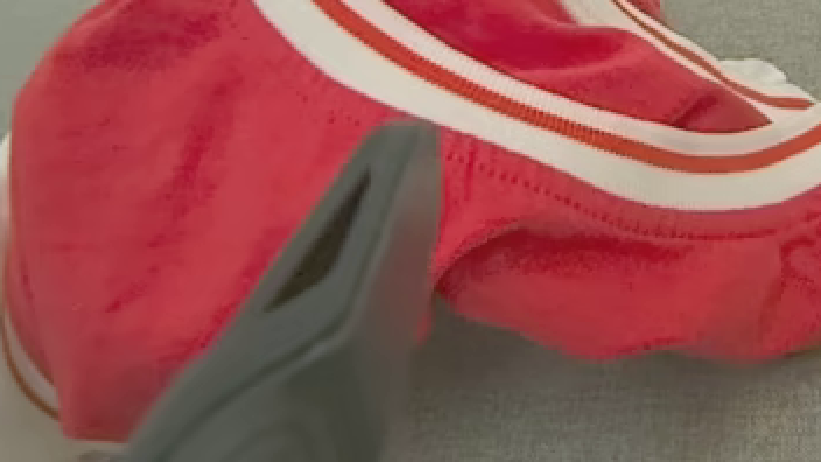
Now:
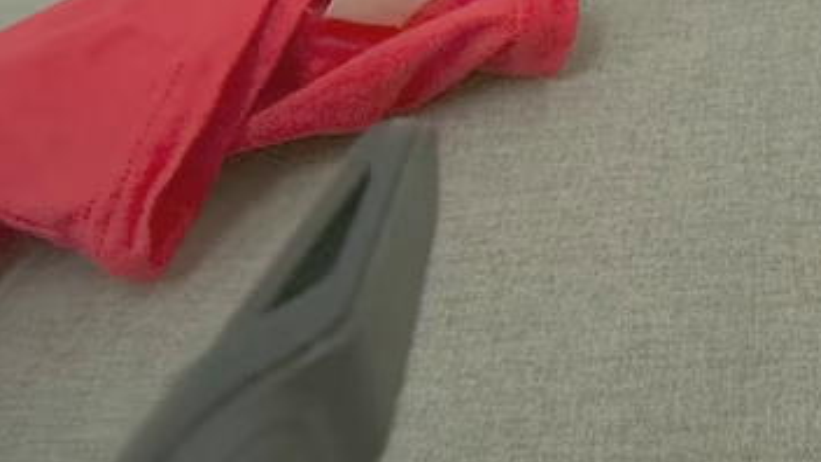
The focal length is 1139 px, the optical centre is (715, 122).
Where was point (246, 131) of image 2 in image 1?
hidden
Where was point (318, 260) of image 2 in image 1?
on the gripper
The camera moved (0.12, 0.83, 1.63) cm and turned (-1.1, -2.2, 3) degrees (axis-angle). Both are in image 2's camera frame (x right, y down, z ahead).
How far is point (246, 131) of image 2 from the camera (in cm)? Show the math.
In image 1: hidden, so can't triangulate
Depth by eye ≈ 27.9 cm
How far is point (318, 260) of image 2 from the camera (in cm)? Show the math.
In image 1: it moves with the camera, so can't triangulate
Depth by eye ≈ 9.2 cm
